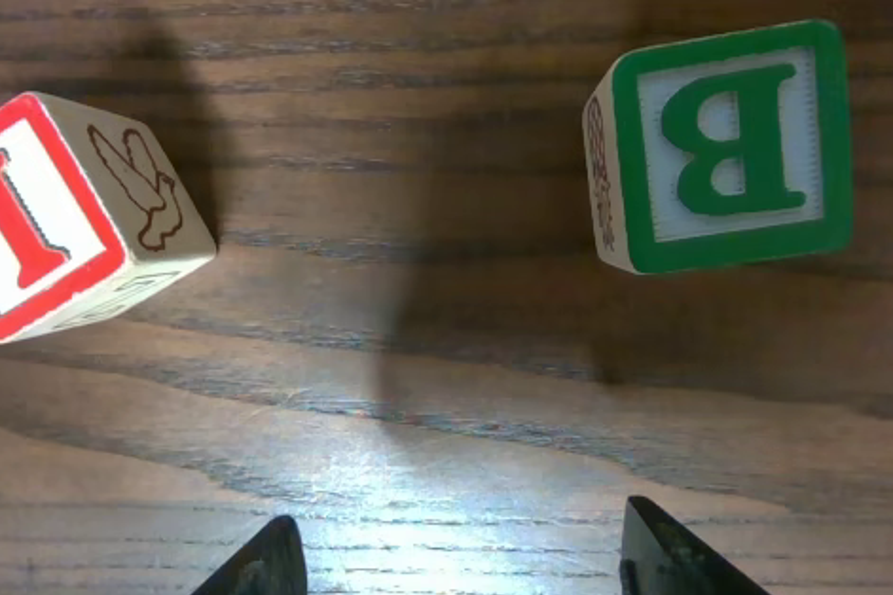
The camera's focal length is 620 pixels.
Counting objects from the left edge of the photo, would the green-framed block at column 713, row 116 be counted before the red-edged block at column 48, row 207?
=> no
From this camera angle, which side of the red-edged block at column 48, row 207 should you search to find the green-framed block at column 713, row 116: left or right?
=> right
